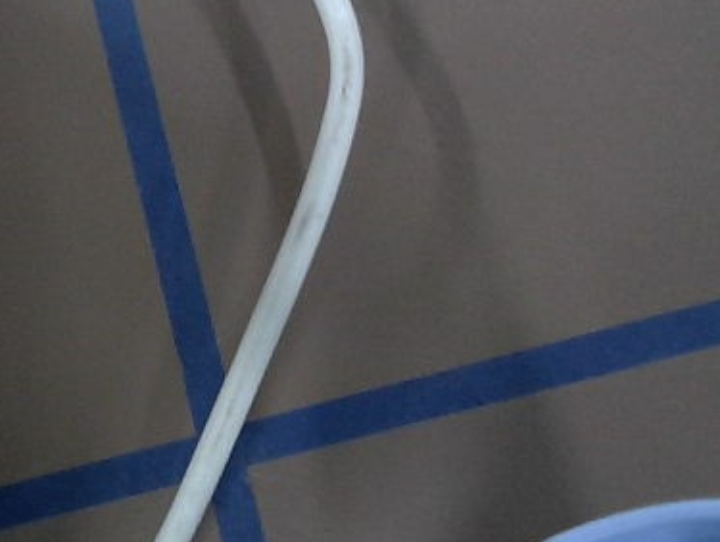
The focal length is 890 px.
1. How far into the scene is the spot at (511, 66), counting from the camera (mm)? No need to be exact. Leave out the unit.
218
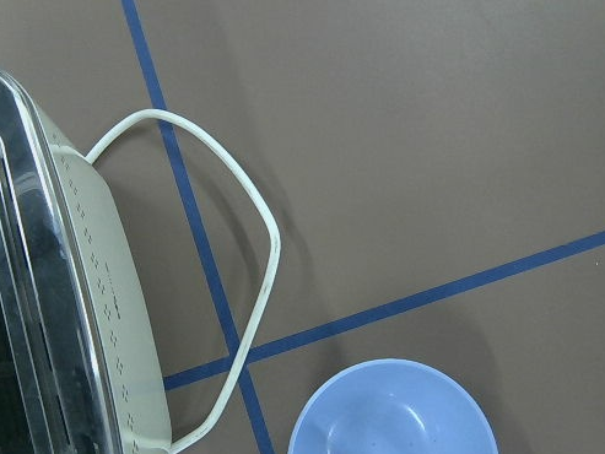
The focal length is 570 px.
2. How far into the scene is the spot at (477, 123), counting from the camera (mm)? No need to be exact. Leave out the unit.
474
